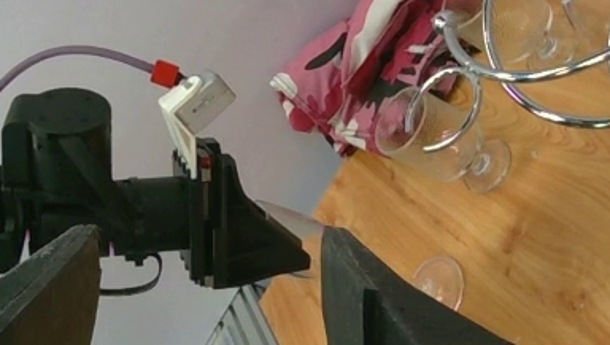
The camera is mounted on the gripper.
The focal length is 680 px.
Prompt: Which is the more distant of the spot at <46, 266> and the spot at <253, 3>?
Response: The spot at <253, 3> is more distant.

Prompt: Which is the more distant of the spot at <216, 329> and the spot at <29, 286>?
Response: The spot at <216, 329> is more distant.

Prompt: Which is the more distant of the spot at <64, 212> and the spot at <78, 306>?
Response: The spot at <64, 212> is more distant.

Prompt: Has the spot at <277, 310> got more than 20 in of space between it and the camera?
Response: yes

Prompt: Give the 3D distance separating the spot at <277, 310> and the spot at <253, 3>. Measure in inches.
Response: Estimated: 15.7 in.

